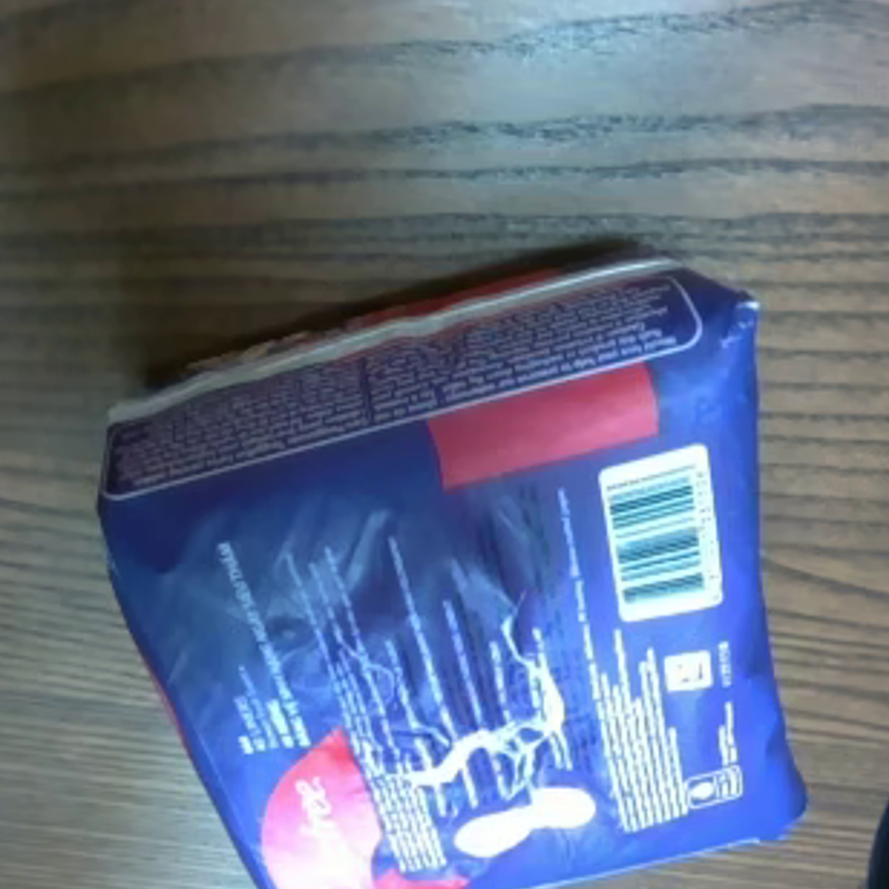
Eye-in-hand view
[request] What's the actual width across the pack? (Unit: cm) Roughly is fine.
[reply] 11 centimeters
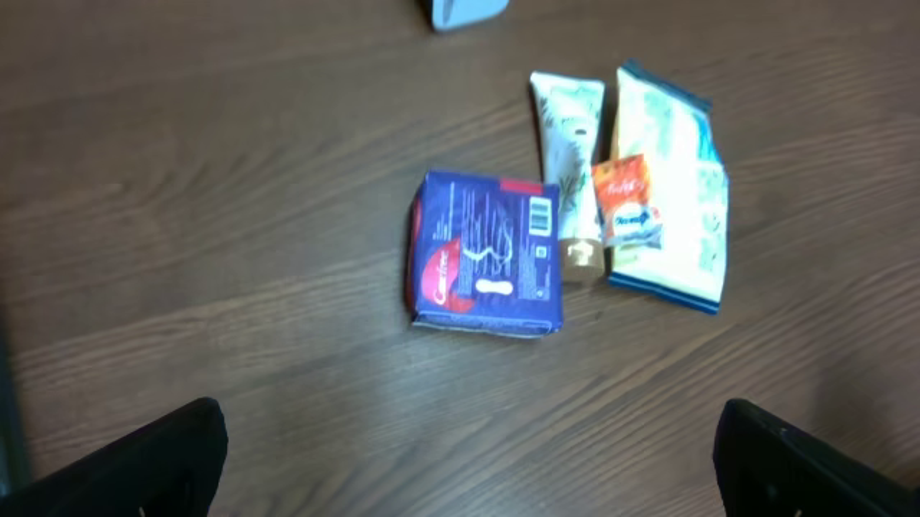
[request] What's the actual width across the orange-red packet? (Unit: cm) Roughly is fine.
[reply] 4 centimeters
